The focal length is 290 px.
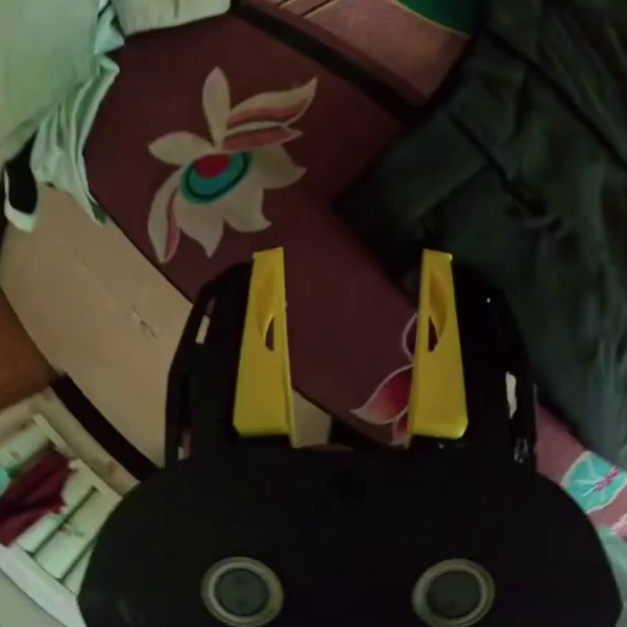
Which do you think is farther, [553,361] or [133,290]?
[133,290]

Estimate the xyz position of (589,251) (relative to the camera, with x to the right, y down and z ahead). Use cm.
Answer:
(17.0, -3.0, 12.8)

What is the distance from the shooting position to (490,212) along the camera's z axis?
0.14 meters

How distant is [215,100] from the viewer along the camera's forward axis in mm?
147

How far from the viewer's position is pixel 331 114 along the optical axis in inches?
5.51

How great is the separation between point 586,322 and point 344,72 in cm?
21.9

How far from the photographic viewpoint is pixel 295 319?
17.6 centimetres

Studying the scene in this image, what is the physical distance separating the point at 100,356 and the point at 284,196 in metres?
1.25

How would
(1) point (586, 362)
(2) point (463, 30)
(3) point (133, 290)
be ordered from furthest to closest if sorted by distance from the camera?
(3) point (133, 290) > (1) point (586, 362) > (2) point (463, 30)

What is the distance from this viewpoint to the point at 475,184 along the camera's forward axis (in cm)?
13.5

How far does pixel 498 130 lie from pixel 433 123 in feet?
0.13

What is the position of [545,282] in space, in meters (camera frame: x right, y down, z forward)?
(0.136, -0.013, 0.139)

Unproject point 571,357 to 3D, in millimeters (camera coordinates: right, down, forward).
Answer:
(165, 38, 146)

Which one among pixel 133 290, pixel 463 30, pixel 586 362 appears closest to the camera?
pixel 463 30

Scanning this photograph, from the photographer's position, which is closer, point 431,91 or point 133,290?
point 431,91

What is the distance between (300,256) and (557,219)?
15.6 cm

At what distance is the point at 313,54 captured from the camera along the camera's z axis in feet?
0.43

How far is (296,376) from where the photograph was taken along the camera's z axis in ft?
0.62

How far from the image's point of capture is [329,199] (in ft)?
0.50

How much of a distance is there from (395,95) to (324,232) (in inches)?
3.57

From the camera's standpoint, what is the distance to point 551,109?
11.0 centimetres

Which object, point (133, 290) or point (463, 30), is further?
point (133, 290)

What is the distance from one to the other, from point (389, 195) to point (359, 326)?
7.6cm
